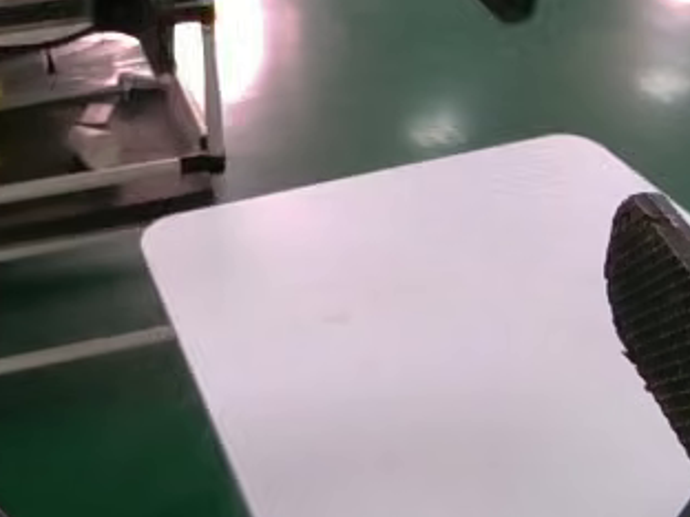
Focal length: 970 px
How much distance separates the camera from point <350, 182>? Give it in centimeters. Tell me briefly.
Depth: 111.1 cm.

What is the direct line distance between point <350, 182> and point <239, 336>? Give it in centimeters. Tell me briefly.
Around 27.9 cm, point to point.

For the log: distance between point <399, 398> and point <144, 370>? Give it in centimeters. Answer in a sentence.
My estimate is 102.8 cm.

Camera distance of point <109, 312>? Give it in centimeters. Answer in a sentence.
The depth is 190.3 cm.

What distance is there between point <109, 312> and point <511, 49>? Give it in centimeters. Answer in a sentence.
My estimate is 151.9 cm.

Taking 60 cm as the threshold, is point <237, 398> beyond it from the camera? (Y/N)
Y

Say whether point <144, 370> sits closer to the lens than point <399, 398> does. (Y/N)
N

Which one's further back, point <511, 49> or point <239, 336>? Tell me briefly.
Point <511, 49>, I'd say.

